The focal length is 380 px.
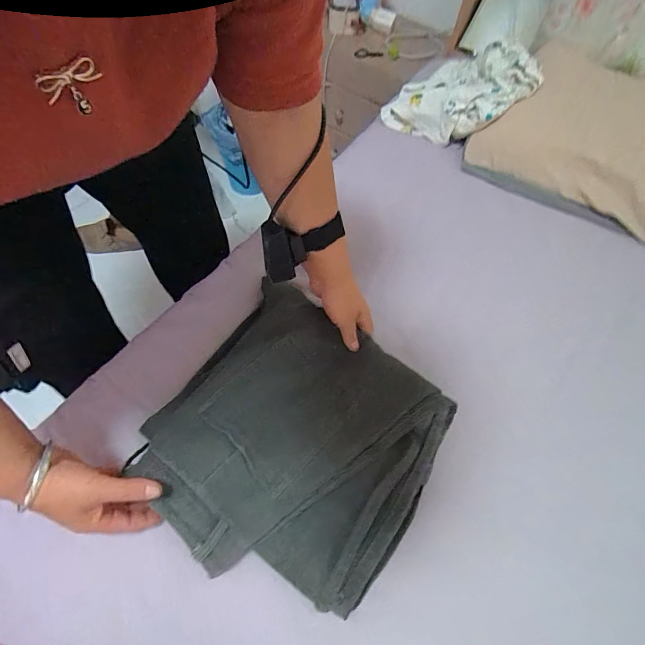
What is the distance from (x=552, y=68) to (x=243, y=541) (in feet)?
3.61

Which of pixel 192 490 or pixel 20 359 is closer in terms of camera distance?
pixel 20 359

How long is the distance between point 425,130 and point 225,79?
62.4cm

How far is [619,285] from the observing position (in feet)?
2.41

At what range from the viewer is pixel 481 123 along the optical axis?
30.56 inches

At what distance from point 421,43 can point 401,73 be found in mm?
185

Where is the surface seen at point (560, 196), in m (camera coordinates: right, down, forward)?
(0.492, -0.260, 0.778)

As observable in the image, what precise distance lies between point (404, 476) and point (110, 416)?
38.4cm

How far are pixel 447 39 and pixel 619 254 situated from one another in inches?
31.14

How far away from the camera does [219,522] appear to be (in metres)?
0.41

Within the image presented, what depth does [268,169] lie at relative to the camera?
1.362 ft

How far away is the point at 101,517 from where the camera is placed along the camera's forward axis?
384 millimetres

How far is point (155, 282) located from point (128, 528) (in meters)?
0.97

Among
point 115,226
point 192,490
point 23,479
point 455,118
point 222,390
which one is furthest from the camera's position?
point 115,226

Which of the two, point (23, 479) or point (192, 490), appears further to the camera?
point (192, 490)

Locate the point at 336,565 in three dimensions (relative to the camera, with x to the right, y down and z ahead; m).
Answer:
(0.014, 0.256, 0.398)

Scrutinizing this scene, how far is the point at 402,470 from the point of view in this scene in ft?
1.47

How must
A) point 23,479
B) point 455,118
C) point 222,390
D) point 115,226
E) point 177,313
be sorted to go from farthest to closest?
point 115,226 → point 455,118 → point 177,313 → point 222,390 → point 23,479

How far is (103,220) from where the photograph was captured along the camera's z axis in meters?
1.19

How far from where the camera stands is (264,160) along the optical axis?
1.355 feet

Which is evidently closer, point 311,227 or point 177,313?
point 311,227

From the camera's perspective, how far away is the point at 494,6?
913 mm

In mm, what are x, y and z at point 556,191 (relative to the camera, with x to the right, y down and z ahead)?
(490, -275, 788)
